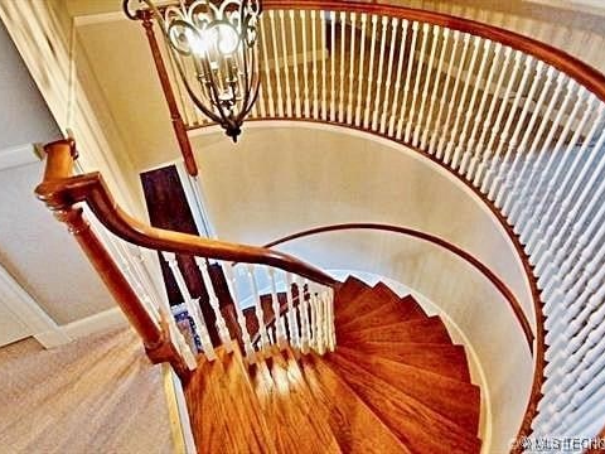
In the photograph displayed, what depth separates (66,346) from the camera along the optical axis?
6.82 ft

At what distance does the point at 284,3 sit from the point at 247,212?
82.6 inches

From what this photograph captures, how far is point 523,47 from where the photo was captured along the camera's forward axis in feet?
6.91

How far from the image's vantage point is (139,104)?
330cm

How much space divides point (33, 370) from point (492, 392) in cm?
297

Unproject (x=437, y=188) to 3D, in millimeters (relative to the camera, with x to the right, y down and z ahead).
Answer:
(1101, -313, 3274)

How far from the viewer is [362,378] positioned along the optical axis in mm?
2556

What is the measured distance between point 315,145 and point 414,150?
0.97m

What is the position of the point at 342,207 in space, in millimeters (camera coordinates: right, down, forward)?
(419, -206, 4254)

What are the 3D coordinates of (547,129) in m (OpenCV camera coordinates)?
(1.83, -0.73, 2.99)

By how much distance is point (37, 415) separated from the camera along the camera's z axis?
1.74 meters

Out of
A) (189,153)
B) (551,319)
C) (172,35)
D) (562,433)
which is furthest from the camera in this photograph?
(189,153)

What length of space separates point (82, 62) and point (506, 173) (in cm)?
289

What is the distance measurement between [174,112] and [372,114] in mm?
1638

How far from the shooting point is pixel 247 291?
185 inches

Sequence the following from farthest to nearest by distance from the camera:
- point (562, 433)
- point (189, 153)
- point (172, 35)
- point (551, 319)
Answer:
point (189, 153), point (551, 319), point (172, 35), point (562, 433)

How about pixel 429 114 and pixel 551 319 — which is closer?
pixel 551 319

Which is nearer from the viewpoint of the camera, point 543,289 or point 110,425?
point 110,425

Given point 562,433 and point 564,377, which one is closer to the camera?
point 562,433

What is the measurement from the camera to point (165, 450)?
153 cm

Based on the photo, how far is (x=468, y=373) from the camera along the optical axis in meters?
3.11

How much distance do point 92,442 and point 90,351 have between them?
21.3 inches

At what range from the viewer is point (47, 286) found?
2.00 m
